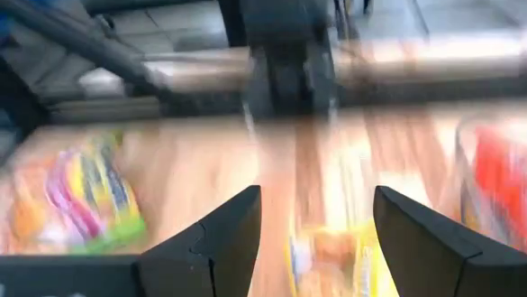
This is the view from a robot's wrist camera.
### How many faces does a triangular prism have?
Five faces

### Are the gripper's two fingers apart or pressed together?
The two fingers are apart, with a gap between them.

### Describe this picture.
A blurry view past two dark gripper fingers shows a few brightly coloured items on a light wooden surface, with a dark bar running across behind them.

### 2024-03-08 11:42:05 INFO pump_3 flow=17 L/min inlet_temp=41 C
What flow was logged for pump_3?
The logged flow for pump_3 was 17 L/min.

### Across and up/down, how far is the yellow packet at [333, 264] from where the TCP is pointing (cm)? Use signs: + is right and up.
[2.1, -9.8]

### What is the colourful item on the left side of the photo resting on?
A light brown wooden surface

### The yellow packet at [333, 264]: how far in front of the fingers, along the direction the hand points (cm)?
7.4

